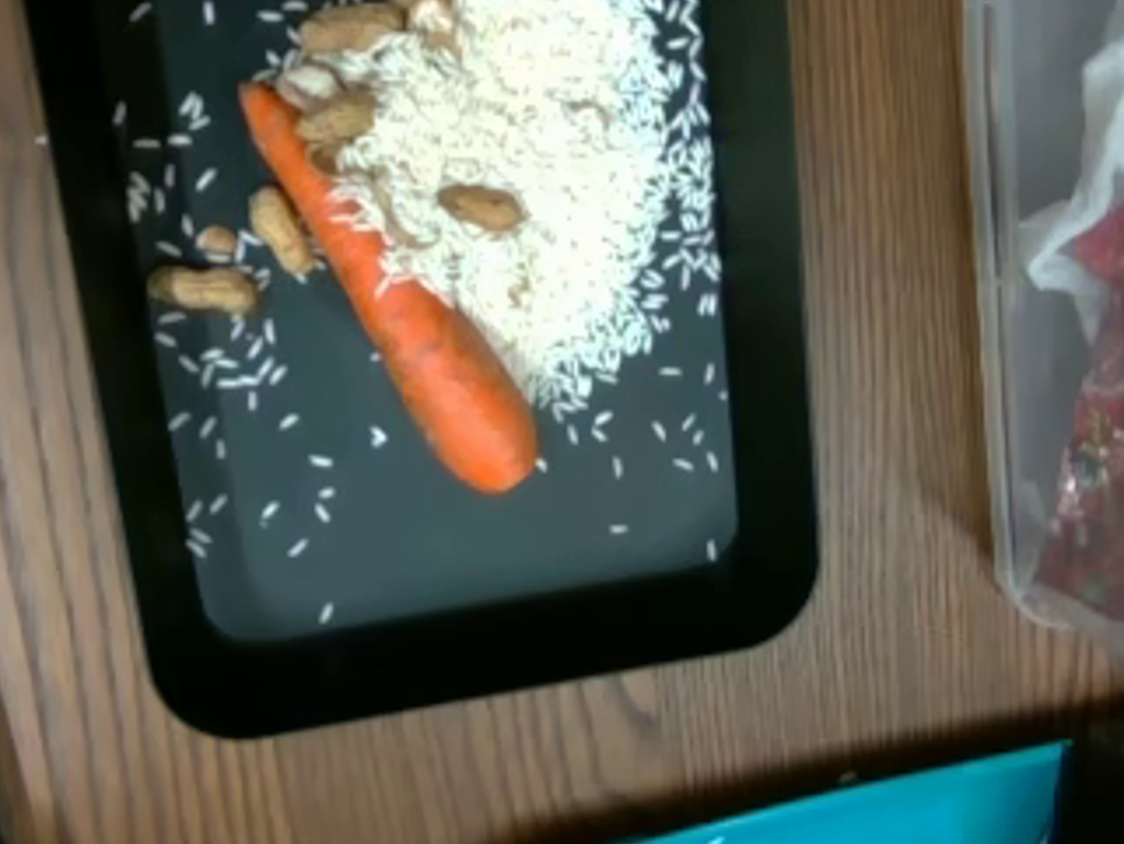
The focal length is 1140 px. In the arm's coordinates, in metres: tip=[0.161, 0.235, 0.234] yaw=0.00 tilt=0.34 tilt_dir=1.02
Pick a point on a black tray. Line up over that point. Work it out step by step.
Black tray: pixel (642, 565)
Going straight down, the gripper lands at: (364, 347)
Gap right in the picture ≈ 0.086 m
Gap up in the picture ≈ -0.071 m
Picture right, in the arm's axes = (cos(yaw), sin(yaw)) = (cos(0.00), sin(0.00)) = (1.000, 0.000)
Picture up, in the arm's axes = (-sin(yaw), cos(yaw)) = (0.000, 1.000)
Move = gap right × picture right + gap up × picture up = 0.086 × (1.000, 0.000) + (-0.071) × (0.000, 1.000) = (0.086, -0.071) m
New position = tip + move = (0.161, 0.235) + (0.086, -0.071) = (0.247, 0.164) m
Distance to move = √(0.086² + (-0.071)²) = 0.112 m
Lined up to begin with (within 0.02 m)? 0.112 ≥ 0.02, so no
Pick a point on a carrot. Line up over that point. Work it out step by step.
Carrot: pixel (463, 400)
Going straight down, the gripper lands at: (364, 347)
Gap right in the picture ≈ 0.026 m
Gap up in the picture ≈ -0.012 m
Picture right, in the arm's axes = (cos(yaw), sin(yaw)) = (cos(0.00), sin(0.00)) = (1.000, 0.000)
Picture up, in the arm's axes = (-sin(yaw), cos(yaw)) = (0.000, 1.000)
Move = gap right × picture right + gap up × picture up = 0.026 × (1.000, 0.000) + (-0.012) × (0.000, 1.000) = (0.026, -0.012) m
New position = tip + move = (0.161, 0.235) + (0.026, -0.012) = (0.187, 0.223) m
Distance to move = √(0.026² + (-0.012)²) = 0.029 m
Lined up to begin with (within 0.02 m)? 0.029 ≥ 0.02, so no
